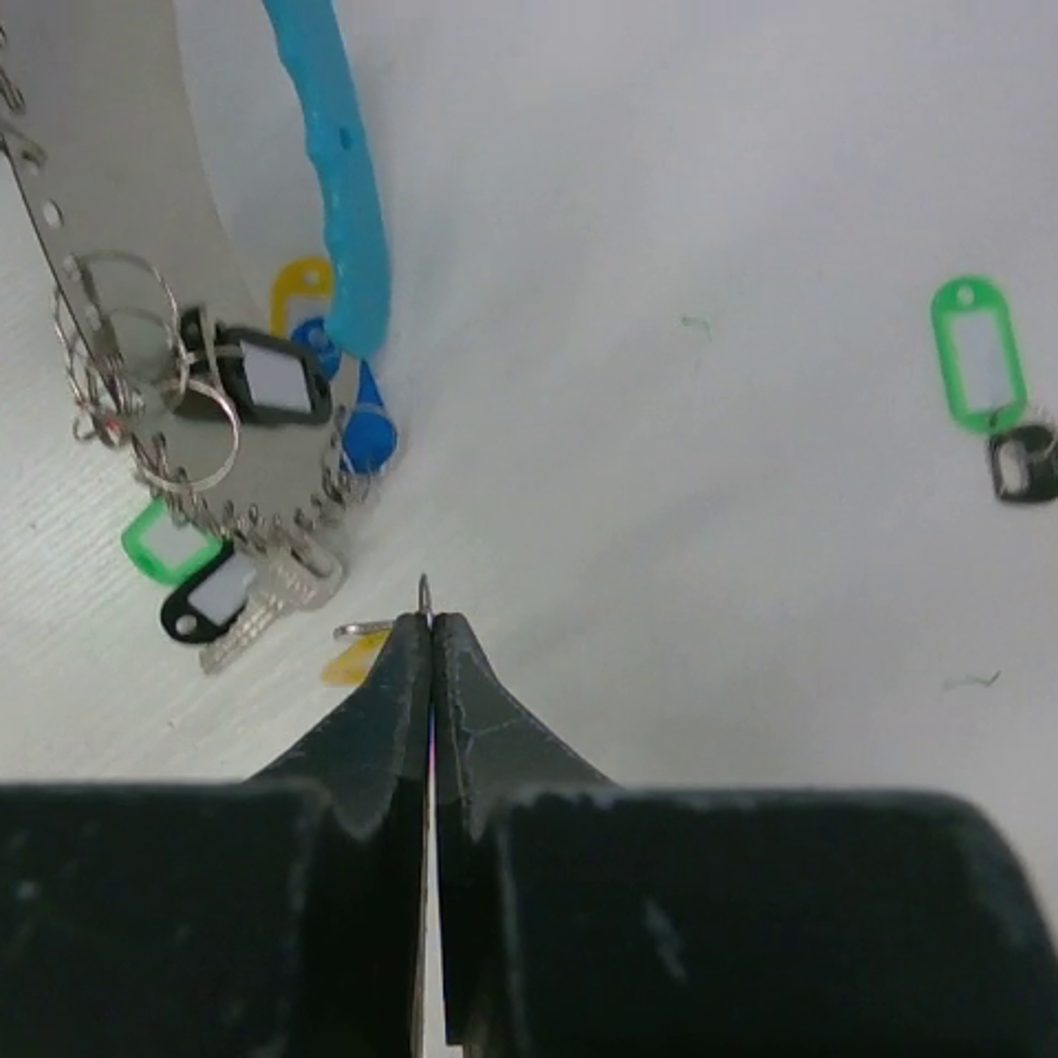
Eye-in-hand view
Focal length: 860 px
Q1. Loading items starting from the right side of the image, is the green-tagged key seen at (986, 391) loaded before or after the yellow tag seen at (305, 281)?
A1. Before.

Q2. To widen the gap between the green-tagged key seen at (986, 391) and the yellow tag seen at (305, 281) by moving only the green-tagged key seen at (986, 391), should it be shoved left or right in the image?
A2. Right.

